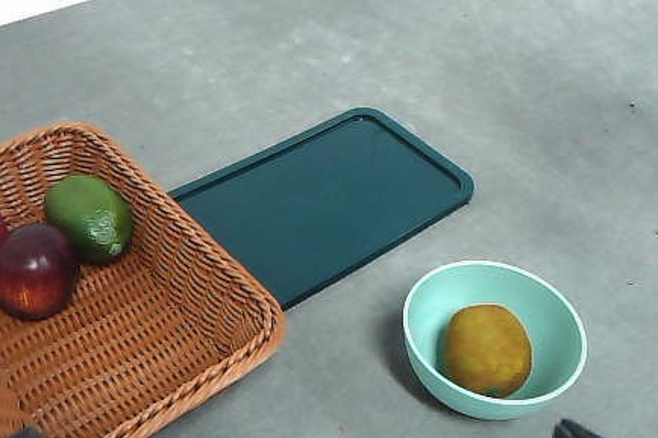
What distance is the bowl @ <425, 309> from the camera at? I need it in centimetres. 49.6 centimetres
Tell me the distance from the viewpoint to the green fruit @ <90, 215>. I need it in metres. 0.506 metres
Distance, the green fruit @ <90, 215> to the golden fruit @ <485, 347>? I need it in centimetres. 29.7 centimetres
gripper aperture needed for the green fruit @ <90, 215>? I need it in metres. 0.049 metres
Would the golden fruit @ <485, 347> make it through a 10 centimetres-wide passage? yes
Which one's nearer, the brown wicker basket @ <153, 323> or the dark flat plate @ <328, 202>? the brown wicker basket
